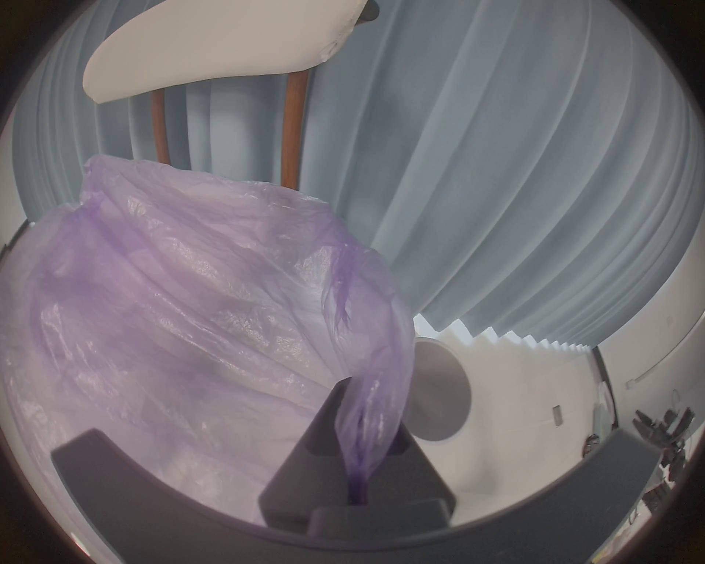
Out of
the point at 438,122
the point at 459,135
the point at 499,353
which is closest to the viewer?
the point at 438,122

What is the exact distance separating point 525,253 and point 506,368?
72.9 cm

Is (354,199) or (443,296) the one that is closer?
(354,199)

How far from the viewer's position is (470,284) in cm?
50.0

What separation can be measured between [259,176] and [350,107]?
0.777 feet

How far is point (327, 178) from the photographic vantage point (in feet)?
1.016

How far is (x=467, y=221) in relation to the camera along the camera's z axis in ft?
1.120

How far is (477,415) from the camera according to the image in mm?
557

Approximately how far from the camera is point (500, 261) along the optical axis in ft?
1.366

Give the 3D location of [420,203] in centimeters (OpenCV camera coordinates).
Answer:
(14.1, -16.4, 36.6)

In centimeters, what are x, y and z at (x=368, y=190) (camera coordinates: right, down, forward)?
(2.9, -17.1, 33.2)

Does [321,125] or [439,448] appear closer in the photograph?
[321,125]

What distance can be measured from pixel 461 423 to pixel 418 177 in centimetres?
49.3

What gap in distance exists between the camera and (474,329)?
67.2 cm

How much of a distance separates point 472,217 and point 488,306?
429mm

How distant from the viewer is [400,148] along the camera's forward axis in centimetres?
26.3

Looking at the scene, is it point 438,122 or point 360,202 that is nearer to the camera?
point 438,122

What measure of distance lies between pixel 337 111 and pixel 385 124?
3.27 inches

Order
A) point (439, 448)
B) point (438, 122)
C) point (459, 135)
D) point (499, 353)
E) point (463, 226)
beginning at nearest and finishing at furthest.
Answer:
1. point (438, 122)
2. point (459, 135)
3. point (463, 226)
4. point (439, 448)
5. point (499, 353)

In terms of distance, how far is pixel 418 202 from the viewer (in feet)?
1.173

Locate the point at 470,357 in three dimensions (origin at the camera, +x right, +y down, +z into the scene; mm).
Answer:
(528, 333, 735)

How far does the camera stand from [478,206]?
31.6 cm

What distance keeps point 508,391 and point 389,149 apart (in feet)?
3.511
